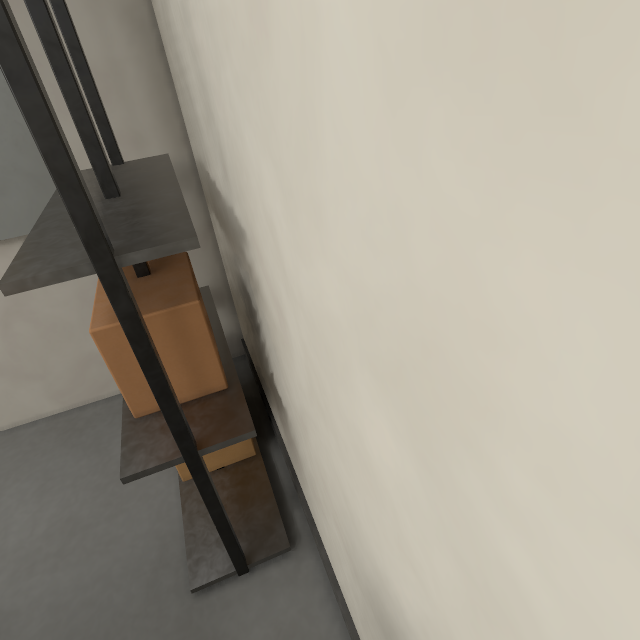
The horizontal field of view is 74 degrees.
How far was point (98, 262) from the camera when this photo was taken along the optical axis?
966mm

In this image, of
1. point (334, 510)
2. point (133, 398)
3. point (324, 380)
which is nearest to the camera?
point (324, 380)

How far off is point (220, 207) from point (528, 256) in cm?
162.1

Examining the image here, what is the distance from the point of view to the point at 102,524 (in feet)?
6.856

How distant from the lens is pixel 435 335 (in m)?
0.306

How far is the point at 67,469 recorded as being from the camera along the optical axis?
2.403m

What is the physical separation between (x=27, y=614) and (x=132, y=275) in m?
1.528

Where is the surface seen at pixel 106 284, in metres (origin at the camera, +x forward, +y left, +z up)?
(0.997, 0.508, 0.084)

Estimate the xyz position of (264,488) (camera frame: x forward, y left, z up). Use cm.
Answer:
(209.4, 27.7, -84.1)

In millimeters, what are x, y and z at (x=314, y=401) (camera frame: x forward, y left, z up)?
(900, 12, -175)

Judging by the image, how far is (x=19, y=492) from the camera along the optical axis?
230.9cm

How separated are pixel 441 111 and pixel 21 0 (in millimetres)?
2403

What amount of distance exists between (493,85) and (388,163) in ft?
0.373

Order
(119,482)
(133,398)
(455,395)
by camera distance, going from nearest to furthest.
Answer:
1. (455,395)
2. (133,398)
3. (119,482)

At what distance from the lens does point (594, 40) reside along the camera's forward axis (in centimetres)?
14.1

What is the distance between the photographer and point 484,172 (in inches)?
8.23

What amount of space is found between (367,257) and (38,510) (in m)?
2.592

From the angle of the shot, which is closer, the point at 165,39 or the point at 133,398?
the point at 133,398

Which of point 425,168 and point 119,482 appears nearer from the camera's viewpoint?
point 425,168

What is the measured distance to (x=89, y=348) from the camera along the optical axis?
2.659 metres

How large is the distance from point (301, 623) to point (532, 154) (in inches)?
76.05

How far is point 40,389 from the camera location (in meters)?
2.680

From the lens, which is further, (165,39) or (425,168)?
(165,39)
